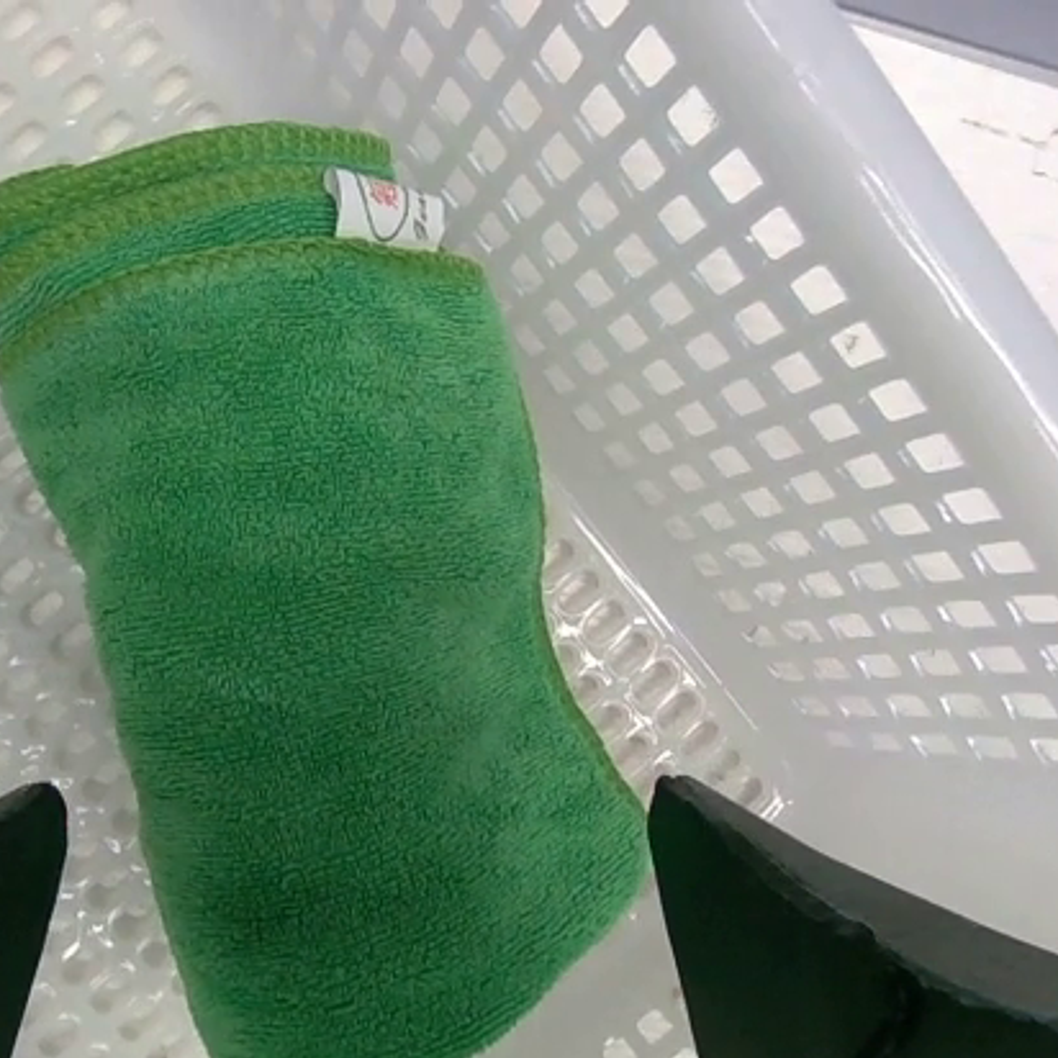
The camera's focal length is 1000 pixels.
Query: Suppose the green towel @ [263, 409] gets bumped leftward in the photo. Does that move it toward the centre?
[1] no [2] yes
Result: [1]
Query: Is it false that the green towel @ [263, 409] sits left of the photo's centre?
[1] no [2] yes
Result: [1]
